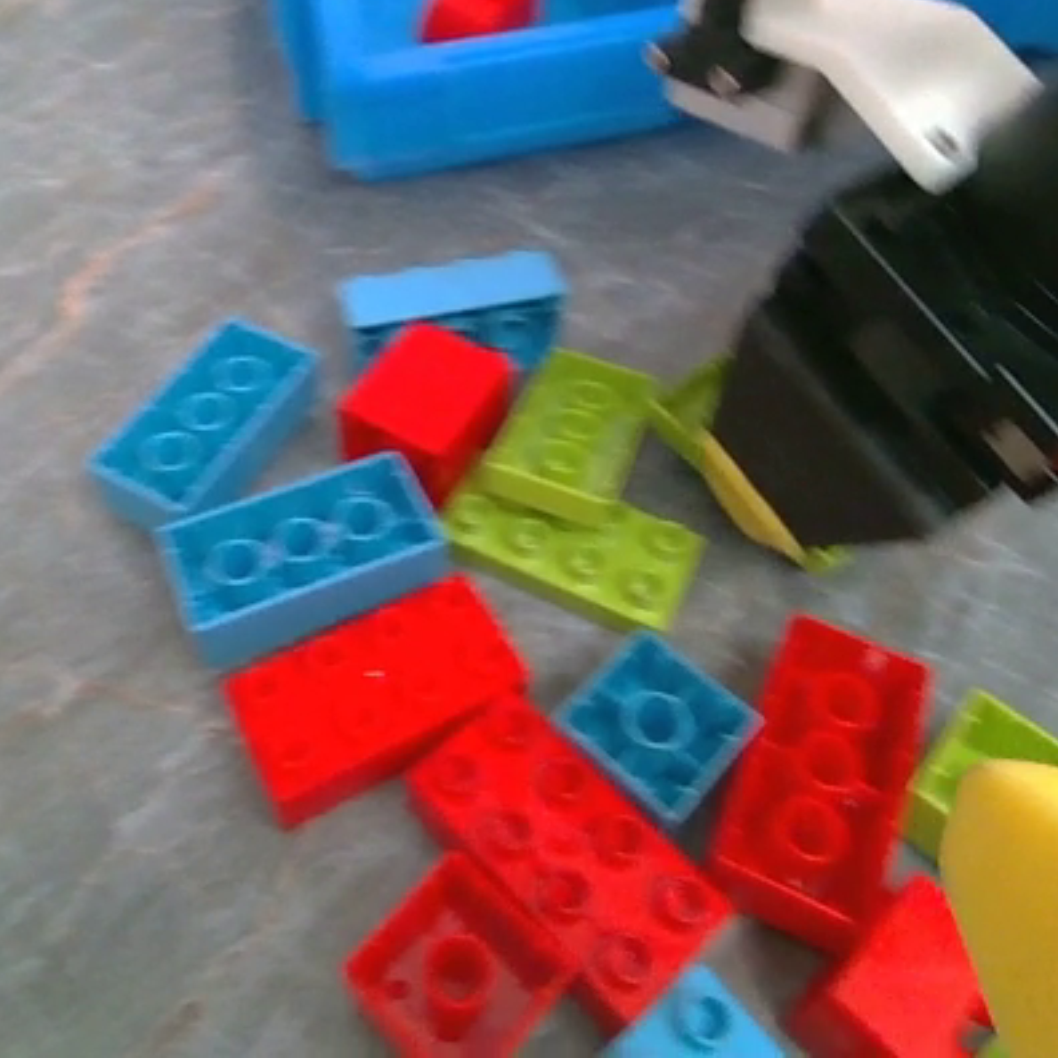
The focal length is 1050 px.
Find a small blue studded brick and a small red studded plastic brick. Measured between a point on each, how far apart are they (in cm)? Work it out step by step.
Small blue studded brick: at (241, 396), depth ~ 29.0 cm
Small red studded plastic brick: at (508, 792), depth ~ 22.0 cm
Gap across the image ~ 10.8 cm
Depth gap = 29.0 - 22.0 = 7.0 cm
Total distance = sqrt(gap across the image**2 + depth gap**2) = sqrt(10.8**2 + 7.0**2) = 12.9 cm
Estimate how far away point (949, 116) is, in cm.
20.1
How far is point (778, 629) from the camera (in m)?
0.266
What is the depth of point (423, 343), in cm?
29.0
